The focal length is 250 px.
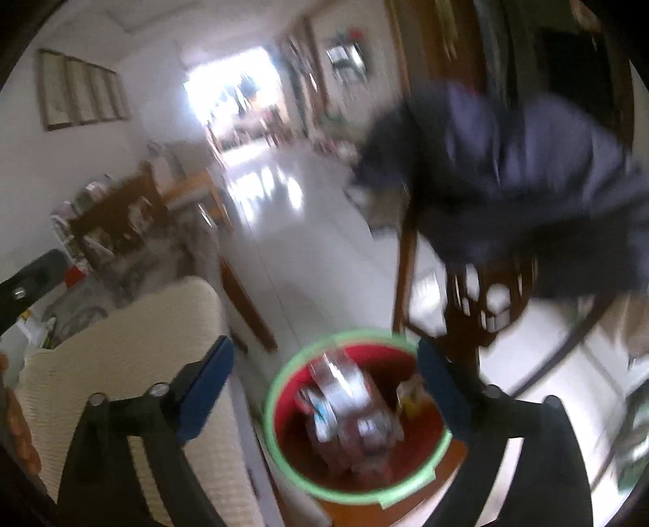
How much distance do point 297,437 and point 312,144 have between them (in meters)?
4.07

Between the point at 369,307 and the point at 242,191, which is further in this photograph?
the point at 242,191

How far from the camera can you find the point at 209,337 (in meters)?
0.31

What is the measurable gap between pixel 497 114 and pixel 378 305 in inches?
42.88

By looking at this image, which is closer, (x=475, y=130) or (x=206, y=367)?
(x=206, y=367)

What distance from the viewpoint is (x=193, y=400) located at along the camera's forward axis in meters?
0.07

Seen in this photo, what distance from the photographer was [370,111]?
245.9cm

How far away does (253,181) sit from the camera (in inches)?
118.55

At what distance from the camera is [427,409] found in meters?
0.28

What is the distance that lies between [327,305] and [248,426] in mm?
1063

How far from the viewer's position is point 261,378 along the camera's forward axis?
40.17 inches

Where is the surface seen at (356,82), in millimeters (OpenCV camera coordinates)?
(370, -2304, 2348)

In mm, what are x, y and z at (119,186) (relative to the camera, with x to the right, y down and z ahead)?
(-675, -281, 567)

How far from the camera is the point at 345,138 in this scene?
2.59 m

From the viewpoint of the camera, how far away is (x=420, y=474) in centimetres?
19.6

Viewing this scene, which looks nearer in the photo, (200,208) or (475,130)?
(475,130)

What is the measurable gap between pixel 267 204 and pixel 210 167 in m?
1.27
